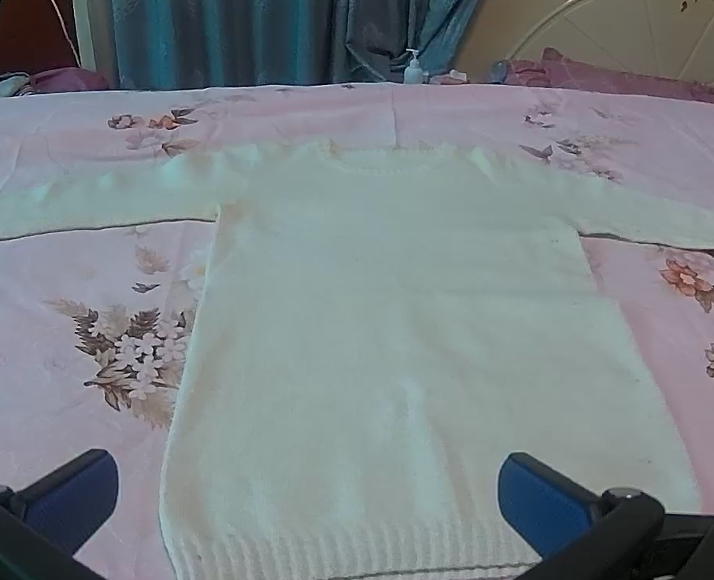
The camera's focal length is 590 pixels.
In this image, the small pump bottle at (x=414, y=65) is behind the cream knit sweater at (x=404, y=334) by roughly 1.330m.
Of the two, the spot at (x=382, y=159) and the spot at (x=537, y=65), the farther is the spot at (x=537, y=65).
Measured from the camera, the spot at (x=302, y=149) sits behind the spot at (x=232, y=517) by 0.379m.
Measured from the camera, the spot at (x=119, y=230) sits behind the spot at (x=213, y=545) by 0.240m.
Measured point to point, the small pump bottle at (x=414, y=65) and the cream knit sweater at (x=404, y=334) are 1.535m apart.
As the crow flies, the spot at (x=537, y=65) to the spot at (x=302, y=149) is 1.545m.
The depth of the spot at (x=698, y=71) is 1.970m.
